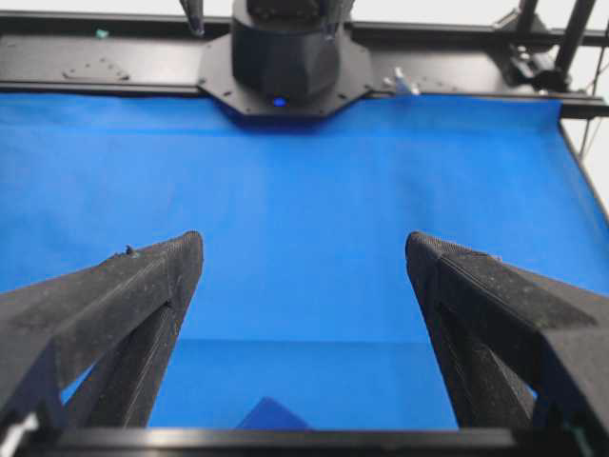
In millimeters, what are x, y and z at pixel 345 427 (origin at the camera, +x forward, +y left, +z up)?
(387, -33, -129)

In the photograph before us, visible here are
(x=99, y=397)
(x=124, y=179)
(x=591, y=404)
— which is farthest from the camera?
(x=124, y=179)

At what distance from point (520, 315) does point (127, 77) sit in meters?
0.639

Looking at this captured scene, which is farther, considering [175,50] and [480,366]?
[175,50]

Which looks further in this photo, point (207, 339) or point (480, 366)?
point (207, 339)

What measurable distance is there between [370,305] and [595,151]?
1.063 ft

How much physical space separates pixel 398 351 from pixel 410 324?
0.027m

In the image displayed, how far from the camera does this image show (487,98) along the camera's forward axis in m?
0.625

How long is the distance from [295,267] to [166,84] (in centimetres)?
27.7

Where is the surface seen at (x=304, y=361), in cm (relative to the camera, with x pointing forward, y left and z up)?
(42.2, -0.8, -9.5)

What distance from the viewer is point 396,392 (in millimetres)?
407

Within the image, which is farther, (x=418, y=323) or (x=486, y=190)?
(x=486, y=190)

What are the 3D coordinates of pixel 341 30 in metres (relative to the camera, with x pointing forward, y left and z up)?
(0.623, -0.049, 0.200)

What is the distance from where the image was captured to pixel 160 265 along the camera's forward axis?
0.438ft

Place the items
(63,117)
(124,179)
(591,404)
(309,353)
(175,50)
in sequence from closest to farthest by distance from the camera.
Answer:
(591,404) → (309,353) → (124,179) → (63,117) → (175,50)

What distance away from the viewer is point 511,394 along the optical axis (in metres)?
0.125

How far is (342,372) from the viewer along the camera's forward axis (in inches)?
16.41

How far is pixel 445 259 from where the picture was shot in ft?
0.431

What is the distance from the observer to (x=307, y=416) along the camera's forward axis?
1.284 ft

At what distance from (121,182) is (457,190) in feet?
1.012

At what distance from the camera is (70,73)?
0.673m

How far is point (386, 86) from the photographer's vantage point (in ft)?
2.192

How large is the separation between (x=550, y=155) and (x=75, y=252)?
0.458 meters
